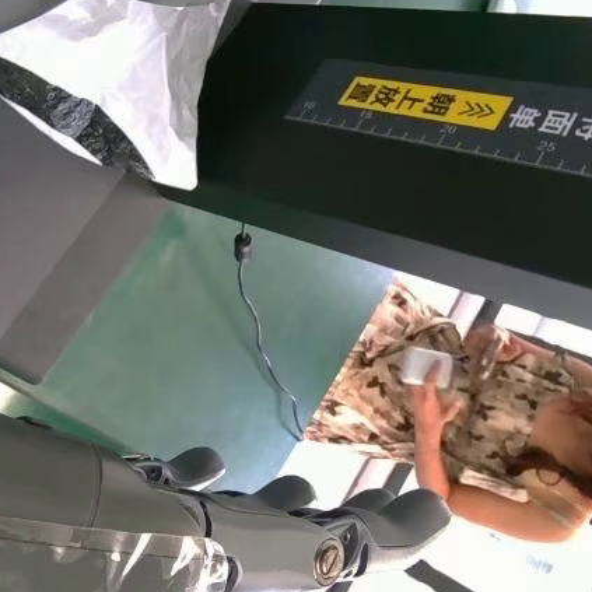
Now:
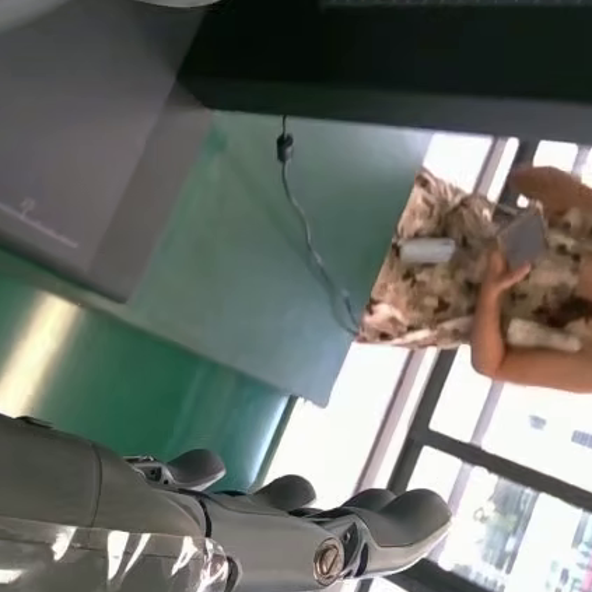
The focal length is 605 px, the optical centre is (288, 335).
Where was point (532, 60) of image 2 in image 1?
[485, 214]
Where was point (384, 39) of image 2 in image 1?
[342, 164]
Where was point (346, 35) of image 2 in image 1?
[306, 152]
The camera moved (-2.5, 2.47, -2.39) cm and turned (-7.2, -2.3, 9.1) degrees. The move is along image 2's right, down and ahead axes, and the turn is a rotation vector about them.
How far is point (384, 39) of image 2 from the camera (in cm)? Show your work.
Same point in image 1: (342, 164)
Lens distortion: small
Without the rotation = (342, 164) rotated by (7.2, 2.3, -9.1) degrees = (334, 69)
Parallax in x = 334 - 384 = -50 px
Pixels from centre = 334 - 288 = 46 px
Depth = (focal length * move right - pixels from centre * move ahead) / parallax = (605 * (-2.5) - 46 * (-2.39)) / (-50) = (-1512.5 - (-109.94)) / (-50) = -1402.56 / (-50) = 28.1 cm
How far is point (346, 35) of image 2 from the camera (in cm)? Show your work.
Same point in image 1: (306, 152)
Lens distortion: small
Without the rotation = (306, 152) rotated by (7.2, 2.3, -9.1) degrees = (295, 63)
Parallax in x = 295 - 346 = -51 px
Pixels from centre = 295 - 288 = 7 px
Depth = (focal length * move right - pixels from centre * move ahead) / parallax = (605 * (-2.5) - 7 * (-2.39)) / (-51) = (-1512.5 - (-16.73)) / (-51) = -1495.77 / (-51) = 29.3 cm
